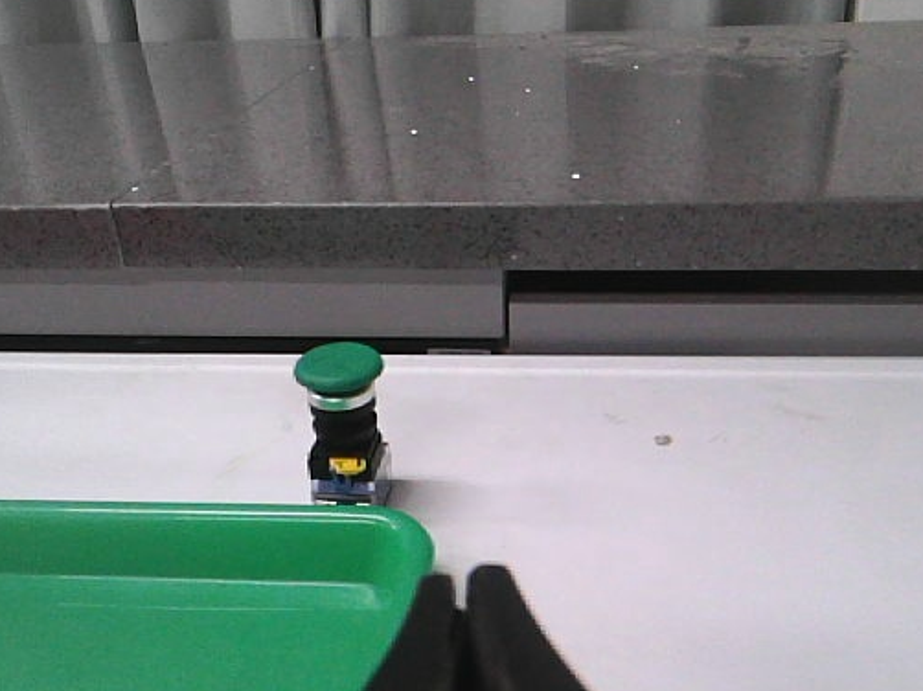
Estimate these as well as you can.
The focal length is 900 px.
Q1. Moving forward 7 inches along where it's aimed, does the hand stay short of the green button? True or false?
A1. true

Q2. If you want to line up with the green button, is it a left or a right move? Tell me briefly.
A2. I'm going with left.

